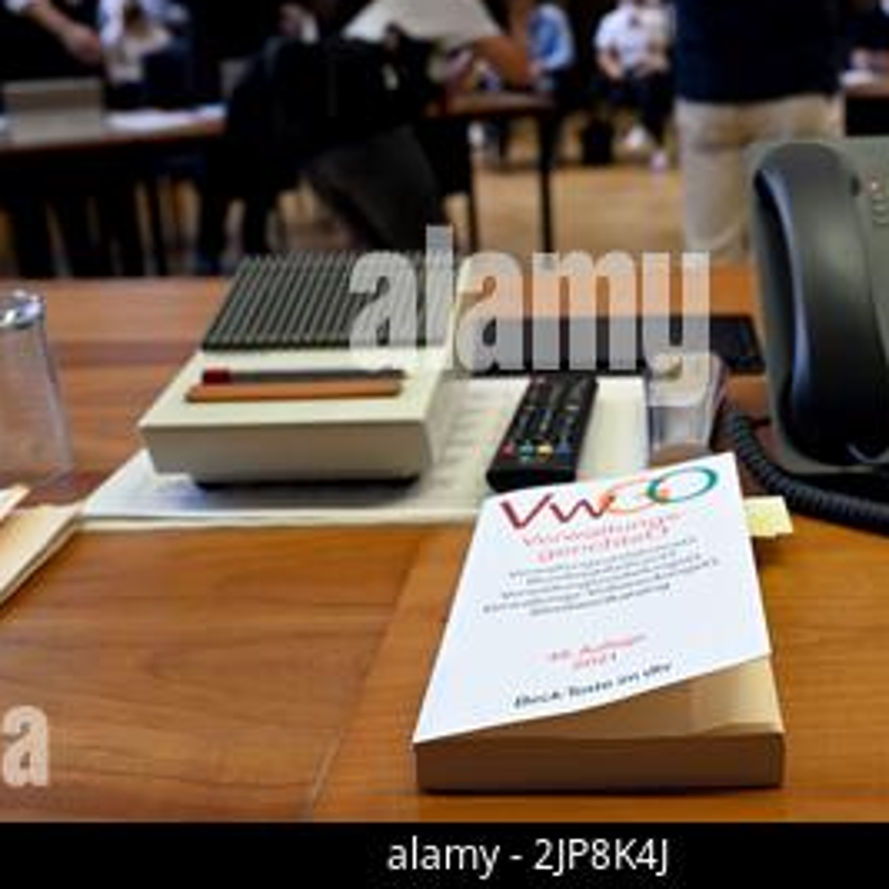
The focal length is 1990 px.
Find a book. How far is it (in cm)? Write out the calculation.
Location: (607, 644)
Opposite edges: (417, 760), (770, 517)
Size in the image = √((770 − 417)² + (760 − 517)²) = 429 px
Physical size ≈ 16.9 cm
Depth = focal length × physical size / size in the image = 1990 × 16.9 / 429 = 78.4 cm
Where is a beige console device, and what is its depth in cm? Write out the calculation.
Location: (314, 377)
Opposite edges: (144, 441), (454, 321)
Size in the image = √((454 − 144)² + (441 − 321)²) = 332 px
Physical size ≈ 16.6 cm
Depth = focal length × physical size / size in the image = 1990 × 16.6 / 332 = 99.5 cm
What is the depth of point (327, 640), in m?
0.857
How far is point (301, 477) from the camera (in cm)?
100.1
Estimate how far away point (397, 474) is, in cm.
99.4
